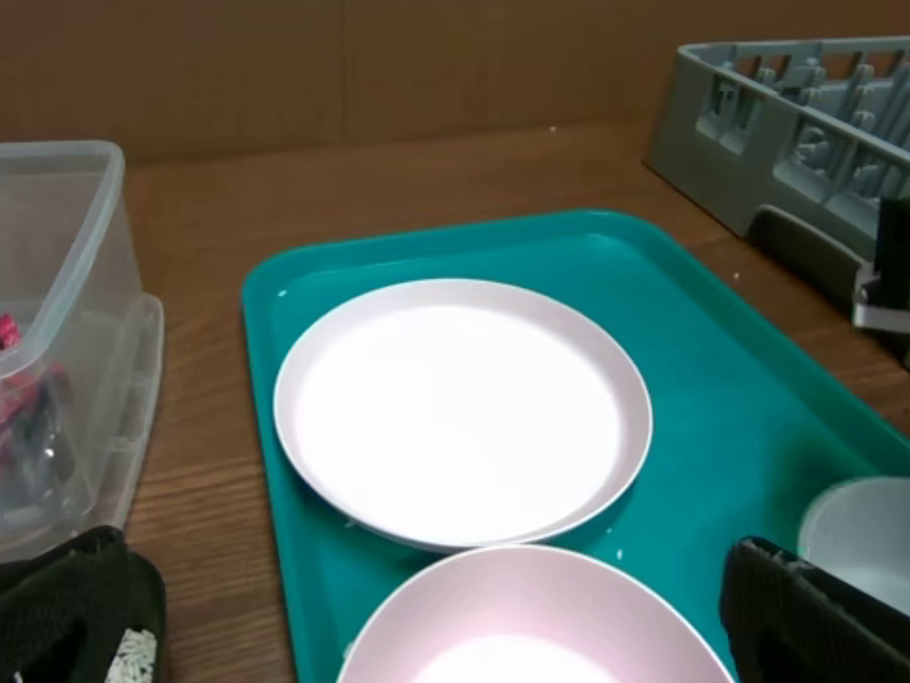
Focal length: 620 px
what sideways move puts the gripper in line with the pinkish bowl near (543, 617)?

Something like 4.0 cm right.

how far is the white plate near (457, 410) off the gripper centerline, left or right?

Close to 1.5 cm right.

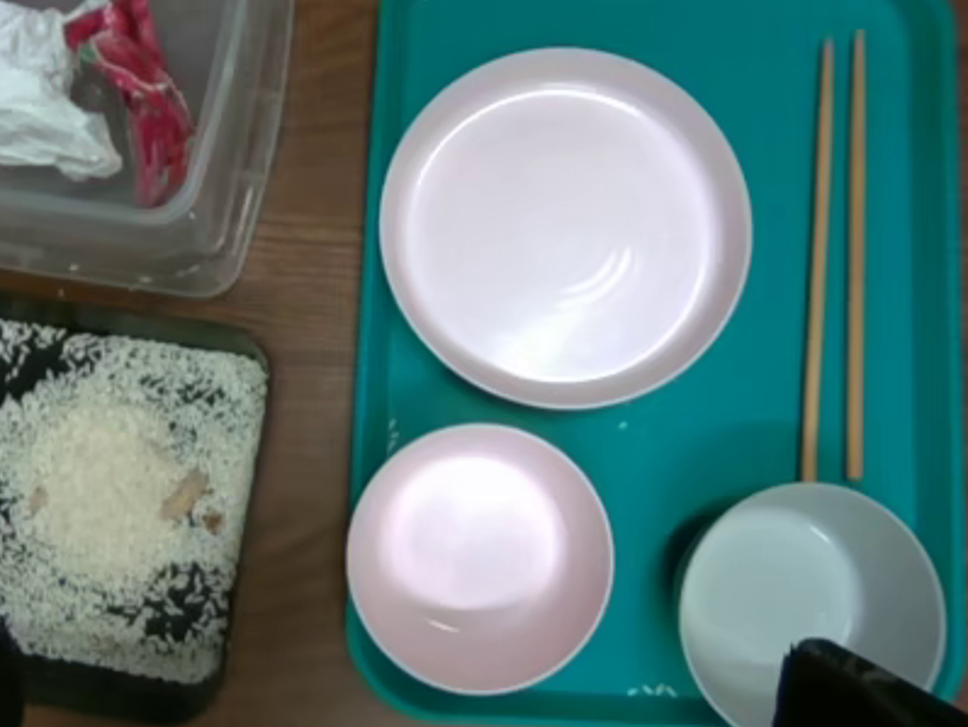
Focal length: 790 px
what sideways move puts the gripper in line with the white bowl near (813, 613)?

Something like 20.4 cm right.

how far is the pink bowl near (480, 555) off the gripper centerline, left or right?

Close to 3.8 cm right.

